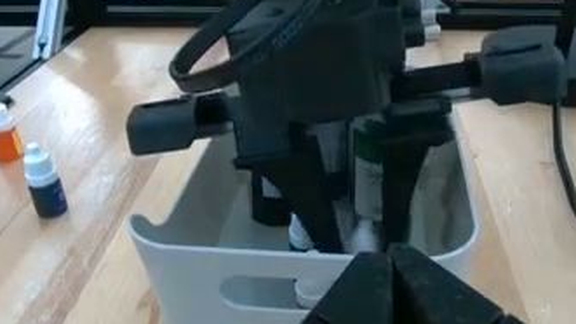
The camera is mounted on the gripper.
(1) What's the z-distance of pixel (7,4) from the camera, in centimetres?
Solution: 73.9 cm
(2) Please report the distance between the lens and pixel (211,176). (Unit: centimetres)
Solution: 31.3 cm
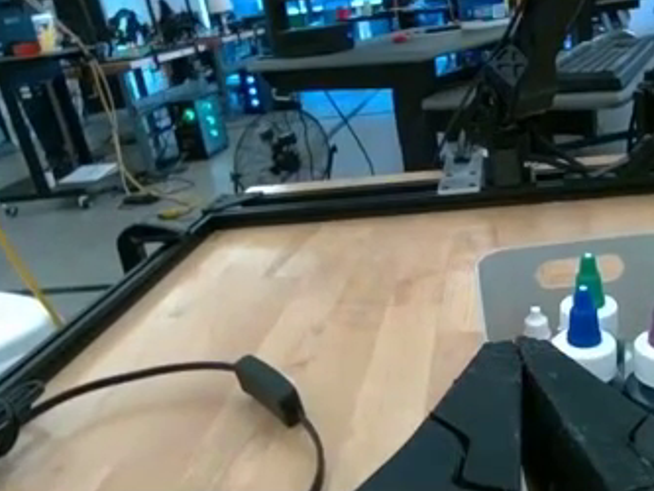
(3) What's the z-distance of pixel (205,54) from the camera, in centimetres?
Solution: 487.5 cm
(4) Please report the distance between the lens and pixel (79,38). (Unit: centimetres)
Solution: 393.6 cm
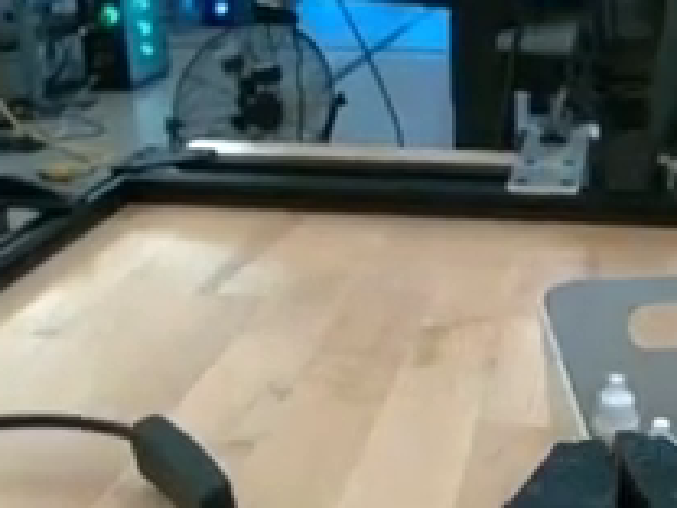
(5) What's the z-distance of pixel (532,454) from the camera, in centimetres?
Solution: 44.7 cm
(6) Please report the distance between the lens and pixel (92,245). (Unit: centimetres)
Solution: 72.5 cm
